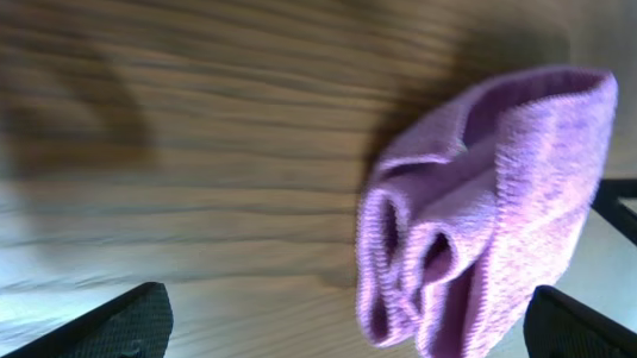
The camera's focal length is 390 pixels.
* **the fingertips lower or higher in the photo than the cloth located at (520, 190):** lower
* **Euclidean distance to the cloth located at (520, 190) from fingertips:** 4 inches
